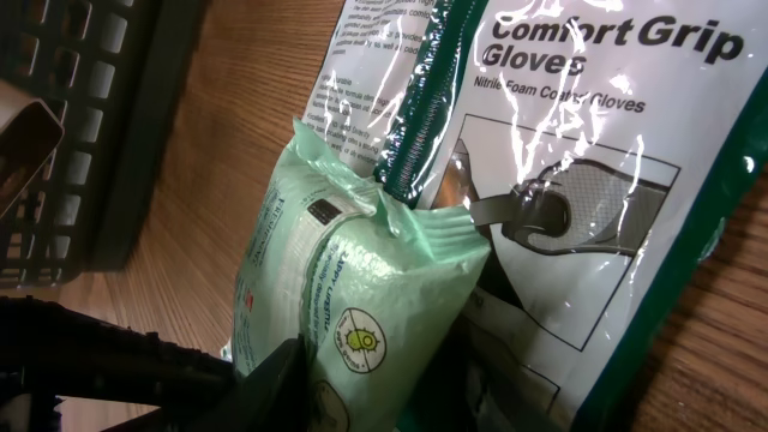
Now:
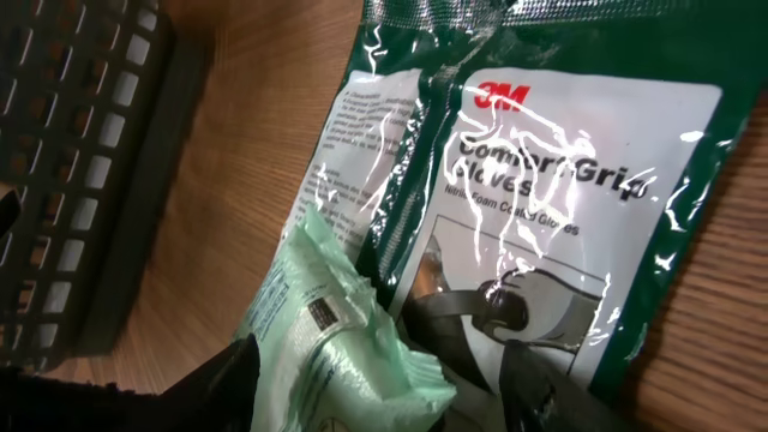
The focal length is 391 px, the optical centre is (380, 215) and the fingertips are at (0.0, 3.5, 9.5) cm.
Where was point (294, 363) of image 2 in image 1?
[296, 270]
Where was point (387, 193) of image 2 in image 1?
[406, 98]
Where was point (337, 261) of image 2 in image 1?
[337, 171]
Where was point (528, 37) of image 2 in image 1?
out of view
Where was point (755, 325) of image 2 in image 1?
out of view
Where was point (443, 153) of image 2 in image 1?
[473, 40]
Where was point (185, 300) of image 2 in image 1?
[195, 218]
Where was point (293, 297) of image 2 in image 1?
[290, 207]
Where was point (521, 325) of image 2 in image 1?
[561, 230]
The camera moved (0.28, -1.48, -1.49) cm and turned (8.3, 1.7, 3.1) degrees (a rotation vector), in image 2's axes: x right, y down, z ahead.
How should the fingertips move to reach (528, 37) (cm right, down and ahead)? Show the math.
In image 1: out of view, so can't triangulate
Estimated depth ≈ 11.3 cm
Right of the camera = (x - centre x) × depth / focal length = (528 - 380) × 11.3 / 391 = 4.3 cm
Down from the camera = (y - centre y) × depth / focal length = (37 - 215) × 11.3 / 391 = -5.1 cm
From the fingertips = (right, down, depth) - fingertips = (4.3, -5.1, 11.3) - (0.0, 3.5, 9.5) = (4.3, -8.6, 1.8) cm
Between the fingers? no
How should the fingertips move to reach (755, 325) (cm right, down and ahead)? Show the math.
In image 1: out of view, so can't triangulate
Estimated depth ≈ 7.5 cm
Right of the camera = (x - centre x) × depth / focal length = (755 - 380) × 7.5 / 391 = 7.2 cm
Down from the camera = (y - centre y) × depth / focal length = (325 - 215) × 7.5 / 391 = 2.1 cm
From the fingertips = (right, down, depth) - fingertips = (7.2, 2.1, 7.5) - (0.0, 3.5, 9.5) = (7.2, -1.4, -2.0) cm
Between the fingers? no
